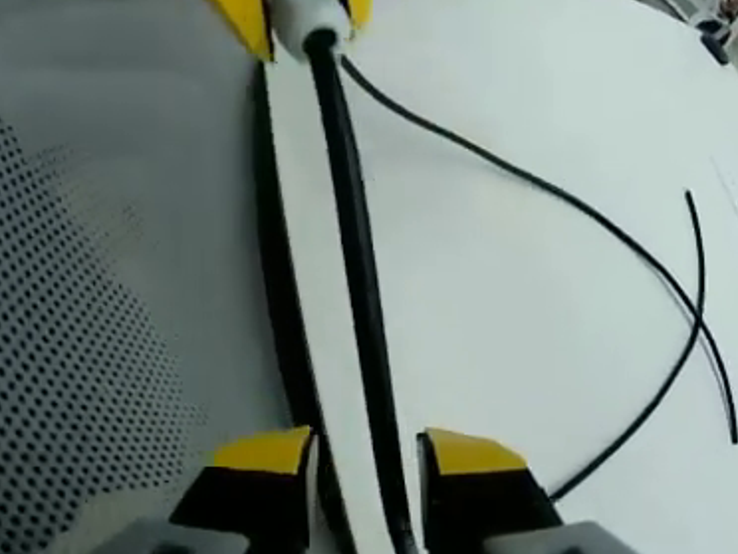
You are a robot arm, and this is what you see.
How far is the surface at (x=560, y=364) from where the picture was taken?
a: 19.0 inches
b: 10.3 inches
b
Report the point-to-point distance between the surface at (x=560, y=364) and the surface at (x=455, y=94).
a: 9.6 inches
b: 4.9 inches
a
What's the z-distance of the surface at (x=544, y=20) from the camera?
a: 10.5 inches
b: 29.8 inches
c: 17.7 inches
d: 50.3 inches
c
What's the range from the camera to the surface at (x=465, y=161)?
a: 12.3 inches
b: 20.2 inches
a
From where the camera stands, is the surface at (x=241, y=151) or the surface at (x=455, y=94) closer?
a: the surface at (x=241, y=151)
b: the surface at (x=455, y=94)
a
Could you check if the surface at (x=471, y=227) is closer to the camera than 6 inches?
a: No
b: Yes
a
distance camera the surface at (x=649, y=342)
a: 11.2 inches
b: 4.9 inches
c: 7.4 inches
d: 17.0 inches
a
